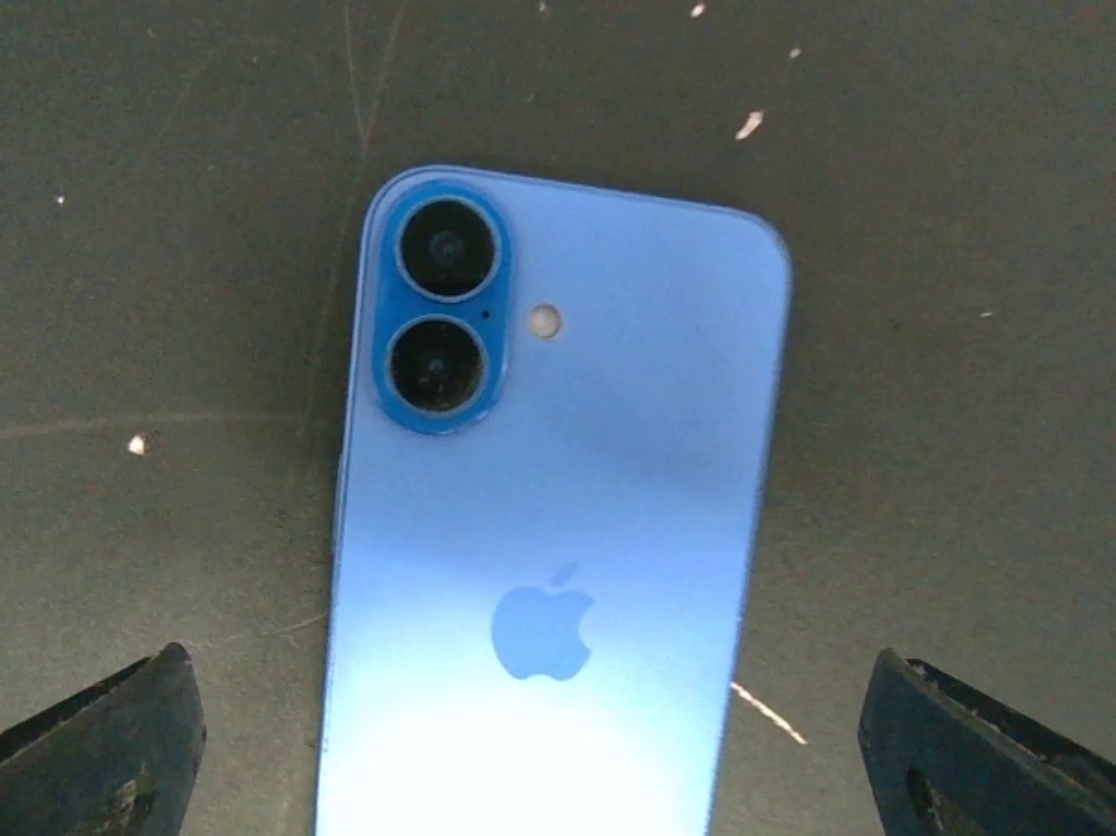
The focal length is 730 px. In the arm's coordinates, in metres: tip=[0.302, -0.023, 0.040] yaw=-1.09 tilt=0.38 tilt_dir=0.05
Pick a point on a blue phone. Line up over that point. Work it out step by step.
Blue phone: at (554, 556)
Going straight down, the gripper lands at: (506, 629)
Offset right in the picture ≈ 0.009 m
Offset up in the picture ≈ 0.012 m
Picture right, in the arm's axes = (cos(yaw), sin(yaw)) = (cos(-1.09), sin(-1.09)) = (0.462, -0.887)
Picture up, in the arm's axes = (-sin(yaw), cos(yaw)) = (0.887, 0.462)
Move = offset right · picture right + offset up · picture up = 0.009 · (0.462, -0.887) + 0.012 · (0.887, 0.462) = (0.015, -0.002) m
Target = tip + move = (0.302, -0.023) + (0.015, -0.002) = (0.317, -0.025) m
Length of the move = √(0.015² + (-0.002)²) = 0.015 m
Lined up before moving (within 0.02 m)? 0.015 < 0.02, so yes
